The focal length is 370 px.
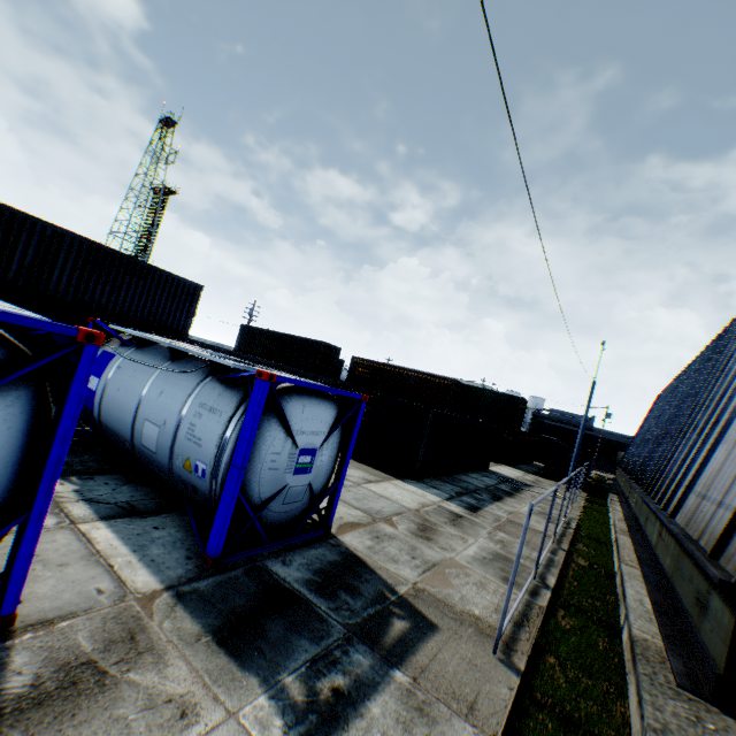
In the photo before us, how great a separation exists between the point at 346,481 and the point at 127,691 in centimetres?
905

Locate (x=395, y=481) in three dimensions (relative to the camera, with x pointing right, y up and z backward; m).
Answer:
(1.03, -4.33, -14.08)

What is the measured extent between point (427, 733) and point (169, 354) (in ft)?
25.2

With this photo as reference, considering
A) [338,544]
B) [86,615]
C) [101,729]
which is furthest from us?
[338,544]

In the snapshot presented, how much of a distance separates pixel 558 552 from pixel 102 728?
11.4 metres

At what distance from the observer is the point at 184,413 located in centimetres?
660

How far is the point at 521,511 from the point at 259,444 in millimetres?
12933

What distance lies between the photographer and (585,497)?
84.7ft

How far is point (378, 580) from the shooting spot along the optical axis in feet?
21.2

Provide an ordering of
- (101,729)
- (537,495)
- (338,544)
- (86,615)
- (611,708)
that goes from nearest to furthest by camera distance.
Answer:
(101,729)
(86,615)
(611,708)
(338,544)
(537,495)

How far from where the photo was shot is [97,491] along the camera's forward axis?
681 cm

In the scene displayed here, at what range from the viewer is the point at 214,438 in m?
6.01

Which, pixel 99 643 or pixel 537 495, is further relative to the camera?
pixel 537 495

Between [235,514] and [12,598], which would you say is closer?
[12,598]

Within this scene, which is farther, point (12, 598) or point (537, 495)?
point (537, 495)

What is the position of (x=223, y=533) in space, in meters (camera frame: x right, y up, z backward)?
(-2.18, -2.50, -5.57)

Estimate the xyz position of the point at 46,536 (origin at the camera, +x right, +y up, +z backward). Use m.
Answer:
(-4.49, -2.35, -5.14)

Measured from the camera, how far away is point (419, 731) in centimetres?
373

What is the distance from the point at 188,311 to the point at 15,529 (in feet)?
51.3

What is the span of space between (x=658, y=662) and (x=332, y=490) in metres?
5.83

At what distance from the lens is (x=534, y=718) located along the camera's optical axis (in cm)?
432

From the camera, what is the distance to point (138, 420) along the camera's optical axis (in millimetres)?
7344

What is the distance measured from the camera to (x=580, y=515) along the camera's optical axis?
59.3 ft
